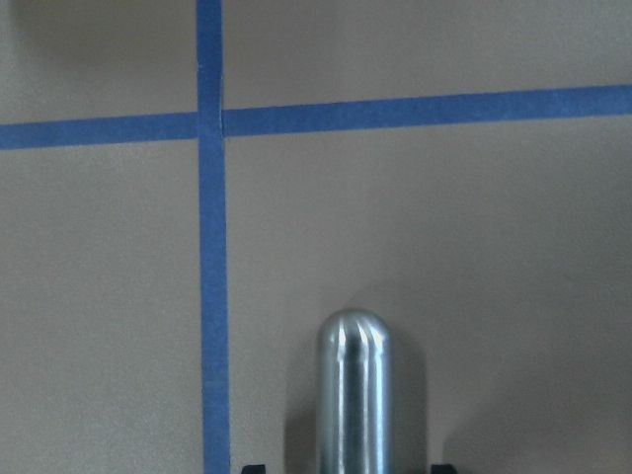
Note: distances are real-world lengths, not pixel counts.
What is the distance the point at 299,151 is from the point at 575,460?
138mm

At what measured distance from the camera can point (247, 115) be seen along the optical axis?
0.543 feet

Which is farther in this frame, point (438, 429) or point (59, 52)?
point (59, 52)

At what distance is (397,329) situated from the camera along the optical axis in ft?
0.51

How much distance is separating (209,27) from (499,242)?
0.13 meters

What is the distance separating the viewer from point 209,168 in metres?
0.17

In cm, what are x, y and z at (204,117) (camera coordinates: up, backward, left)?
(4.5, -16.7, 4.1)

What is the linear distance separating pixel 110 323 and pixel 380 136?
0.393 feet

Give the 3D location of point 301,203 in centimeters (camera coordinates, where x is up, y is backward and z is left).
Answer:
(1.3, -16.2, 0.5)

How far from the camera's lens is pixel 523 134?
0.502 feet

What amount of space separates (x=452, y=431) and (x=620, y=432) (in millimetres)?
53

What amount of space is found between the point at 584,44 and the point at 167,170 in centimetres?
15.0

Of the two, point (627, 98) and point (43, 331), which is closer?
point (627, 98)

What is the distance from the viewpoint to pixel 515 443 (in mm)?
151

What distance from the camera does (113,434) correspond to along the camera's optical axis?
0.555ft

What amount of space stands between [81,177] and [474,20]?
15.2cm

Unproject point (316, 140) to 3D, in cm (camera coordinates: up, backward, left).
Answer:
(3.5, -16.2, 0.0)

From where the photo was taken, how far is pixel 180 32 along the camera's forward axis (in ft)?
0.56

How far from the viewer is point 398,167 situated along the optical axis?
15.8 cm

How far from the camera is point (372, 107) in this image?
0.524 ft
